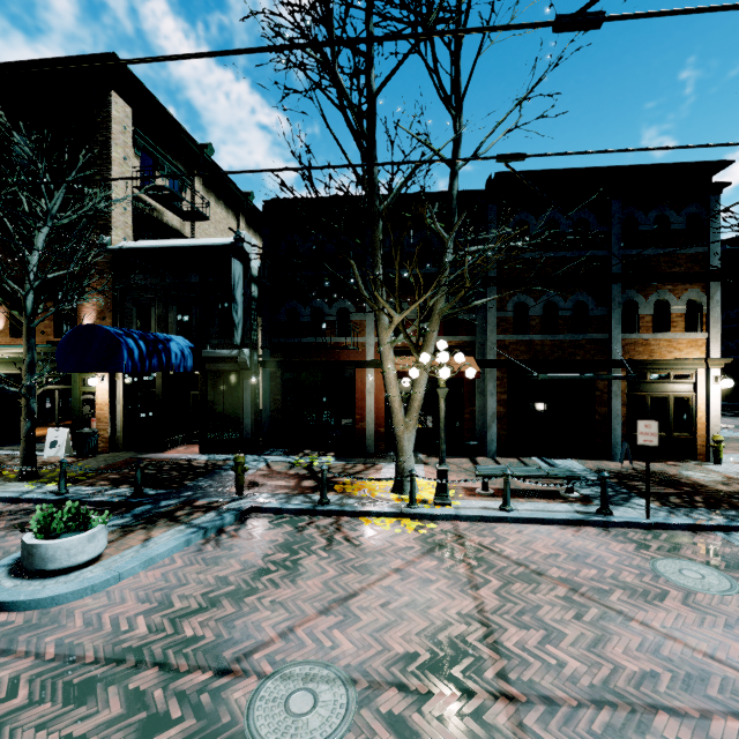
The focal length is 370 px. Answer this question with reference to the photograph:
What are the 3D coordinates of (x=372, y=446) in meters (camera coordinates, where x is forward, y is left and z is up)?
(13.68, -0.11, -2.84)

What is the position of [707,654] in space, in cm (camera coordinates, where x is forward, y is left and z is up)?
(413, -378, -318)

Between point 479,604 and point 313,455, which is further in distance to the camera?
point 313,455

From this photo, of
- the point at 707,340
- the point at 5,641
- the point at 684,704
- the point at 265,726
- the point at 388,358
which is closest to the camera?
the point at 265,726

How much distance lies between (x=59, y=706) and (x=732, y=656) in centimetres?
699

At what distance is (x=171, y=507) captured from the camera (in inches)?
322

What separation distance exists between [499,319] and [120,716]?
12730 millimetres

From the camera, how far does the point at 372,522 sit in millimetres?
7688

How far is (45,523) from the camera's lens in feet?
17.9

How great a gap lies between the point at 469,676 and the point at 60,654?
4.50 meters

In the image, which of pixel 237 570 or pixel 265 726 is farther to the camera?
pixel 237 570

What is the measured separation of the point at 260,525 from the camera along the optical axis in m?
7.52

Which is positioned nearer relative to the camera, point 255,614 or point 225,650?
point 225,650

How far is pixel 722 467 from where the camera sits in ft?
37.8

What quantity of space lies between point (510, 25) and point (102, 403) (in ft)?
51.6

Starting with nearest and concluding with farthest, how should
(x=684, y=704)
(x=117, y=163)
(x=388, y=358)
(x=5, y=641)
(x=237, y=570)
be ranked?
(x=684, y=704) → (x=5, y=641) → (x=237, y=570) → (x=388, y=358) → (x=117, y=163)

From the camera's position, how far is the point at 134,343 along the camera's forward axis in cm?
995

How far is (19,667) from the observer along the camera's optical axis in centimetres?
394

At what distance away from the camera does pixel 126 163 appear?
45.5 ft

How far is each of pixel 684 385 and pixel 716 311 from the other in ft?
8.36

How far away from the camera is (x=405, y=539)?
6.90 metres

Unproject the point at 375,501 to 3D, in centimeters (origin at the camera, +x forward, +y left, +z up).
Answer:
(849, -15, -304)

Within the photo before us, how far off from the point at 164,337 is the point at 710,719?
13.3 m
